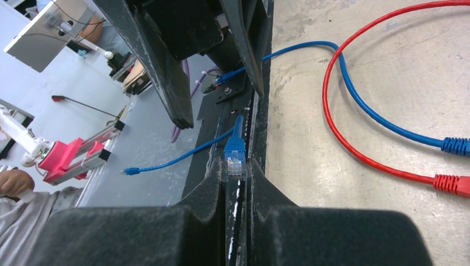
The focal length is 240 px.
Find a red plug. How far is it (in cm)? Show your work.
Location: (451, 184)
Endpoints: (451, 193), (452, 175)
Span in pixels = √((452 - 451)² + (193 - 175)²) = 18 px
True span ≈ 1.3 cm
Distance from the camera = focal length · true span / span in pixels = 240 · 1.3 / 18 = 17.3 cm
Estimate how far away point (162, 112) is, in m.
0.611
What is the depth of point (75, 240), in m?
0.031
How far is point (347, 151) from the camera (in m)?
0.246
